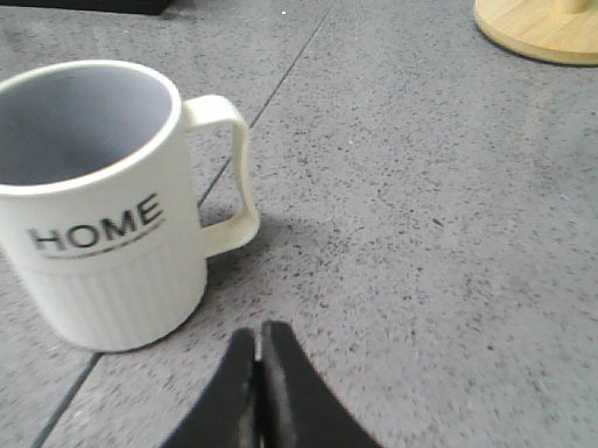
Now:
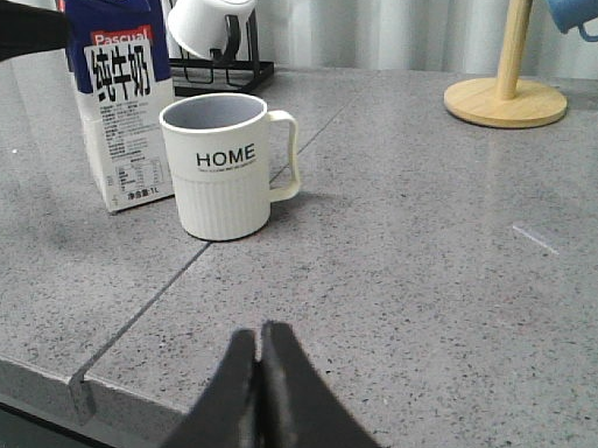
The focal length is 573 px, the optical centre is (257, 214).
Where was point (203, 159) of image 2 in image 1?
[47, 239]
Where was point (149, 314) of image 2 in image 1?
out of view
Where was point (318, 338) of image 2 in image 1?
out of view
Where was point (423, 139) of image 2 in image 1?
[451, 90]
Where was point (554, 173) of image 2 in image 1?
out of view
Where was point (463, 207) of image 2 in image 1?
[547, 248]
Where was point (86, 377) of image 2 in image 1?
out of view
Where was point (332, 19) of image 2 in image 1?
out of view
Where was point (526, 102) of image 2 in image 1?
out of view
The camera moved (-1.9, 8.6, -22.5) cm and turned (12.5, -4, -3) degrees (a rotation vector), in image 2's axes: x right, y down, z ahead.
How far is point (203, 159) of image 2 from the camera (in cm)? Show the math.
Same point in image 1: (47, 239)
Lens distortion: small
Corrected for the turn = (47, 239) rotated by (-12.5, 4, 3) degrees = (81, 355)
Disparity in y = 355 − 159 = 196 px
Pixels from centre = 355 − 214 = 141 px
Depth = (focal length × move down − pixels from centre × move ahead) ÷ disparity = (573 × 8.6 − 141 × (-22.5)) ÷ 196 = (4927.8 − (-3172.5)) ÷ 196 = 8100.3 ÷ 196 = 41.3 cm
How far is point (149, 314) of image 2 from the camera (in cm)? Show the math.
Same point in image 1: out of view, so can't triangulate
Estimated depth ≈ 38.5 cm
